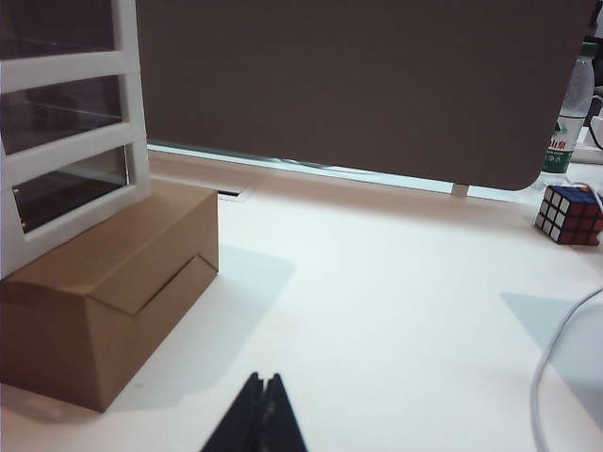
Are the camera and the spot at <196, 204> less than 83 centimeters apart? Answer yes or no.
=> yes
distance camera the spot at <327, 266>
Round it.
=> 46 centimeters
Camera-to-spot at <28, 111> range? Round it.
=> 25 centimeters
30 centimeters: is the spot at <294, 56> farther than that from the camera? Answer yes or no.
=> yes
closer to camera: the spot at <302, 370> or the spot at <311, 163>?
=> the spot at <302, 370>
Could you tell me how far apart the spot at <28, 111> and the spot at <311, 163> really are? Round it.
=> 49 centimeters
